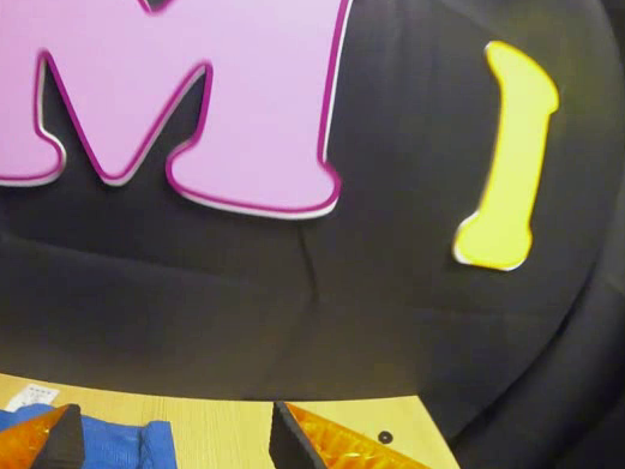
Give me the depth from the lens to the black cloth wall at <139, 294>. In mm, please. 372
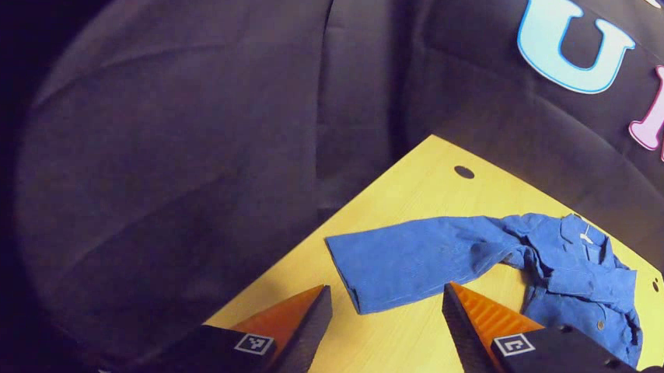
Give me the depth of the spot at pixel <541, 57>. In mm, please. 357
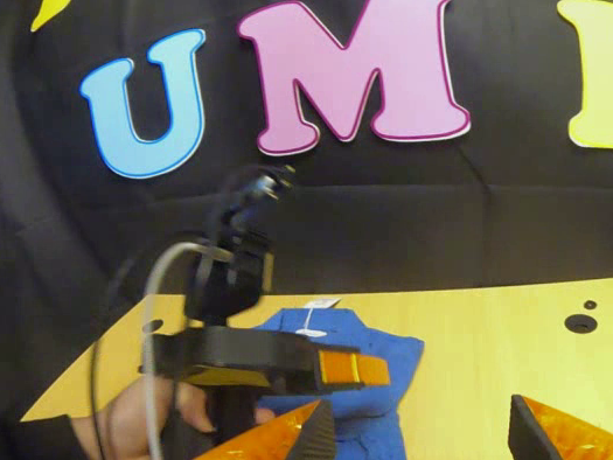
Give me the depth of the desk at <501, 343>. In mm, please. 480
